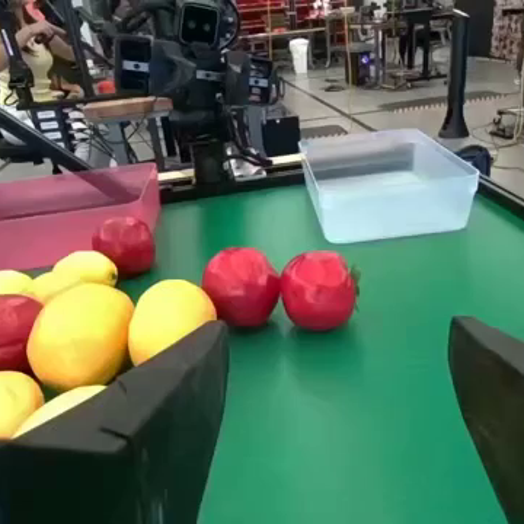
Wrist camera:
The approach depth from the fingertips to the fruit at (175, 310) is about 22.3 cm.
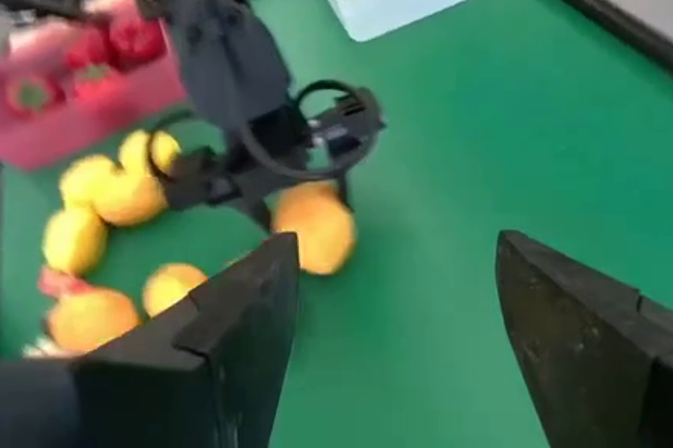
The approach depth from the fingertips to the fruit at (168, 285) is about 27.3 cm.
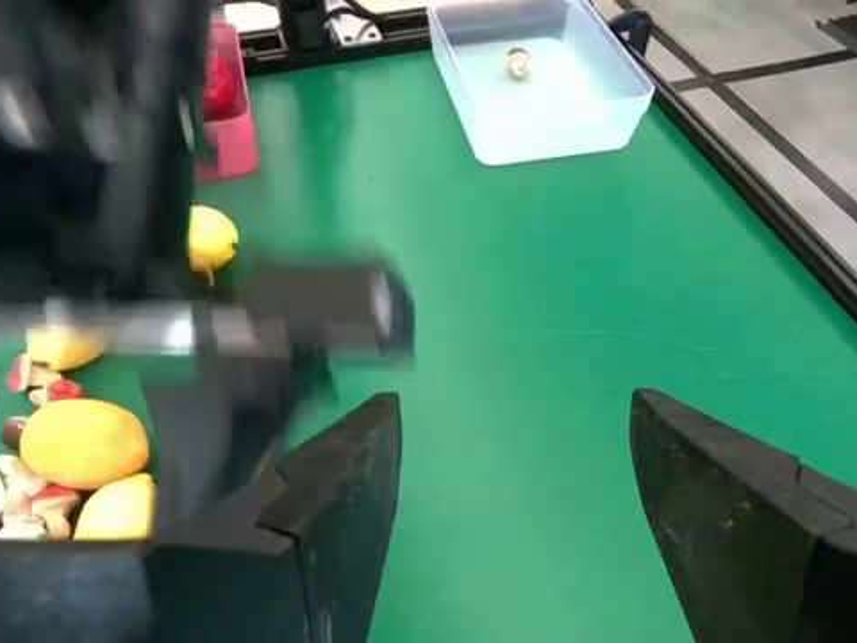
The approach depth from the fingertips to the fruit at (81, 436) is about 22.1 cm.
